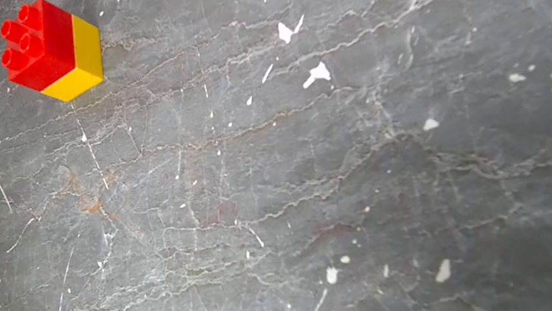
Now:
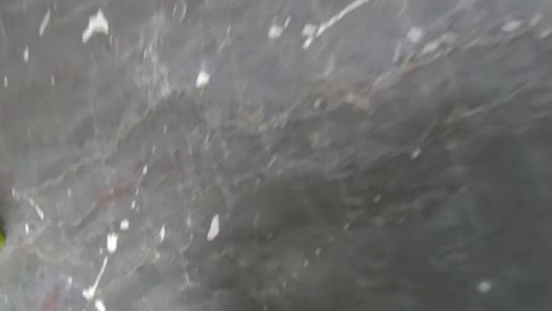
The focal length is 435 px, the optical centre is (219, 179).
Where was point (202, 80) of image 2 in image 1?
[431, 125]
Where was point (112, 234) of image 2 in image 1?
[333, 267]
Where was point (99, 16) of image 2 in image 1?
[320, 66]
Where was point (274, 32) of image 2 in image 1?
[515, 77]
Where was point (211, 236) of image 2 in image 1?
[441, 278]
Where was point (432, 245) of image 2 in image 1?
out of view
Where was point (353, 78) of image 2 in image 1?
out of view
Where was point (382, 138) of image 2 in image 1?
out of view
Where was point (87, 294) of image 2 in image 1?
out of view
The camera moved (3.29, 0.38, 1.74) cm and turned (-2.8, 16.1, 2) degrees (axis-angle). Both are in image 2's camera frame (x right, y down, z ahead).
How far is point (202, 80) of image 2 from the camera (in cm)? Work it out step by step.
Match in image 1: (431, 125)
Lens distortion: small, but non-square pixels can throw off triangulation
Depth by eye ≈ 14.2 cm
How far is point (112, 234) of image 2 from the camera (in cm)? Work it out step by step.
Match in image 1: (333, 267)
Lens distortion: small, but non-square pixels can throw off triangulation
Depth by eye ≈ 14.8 cm
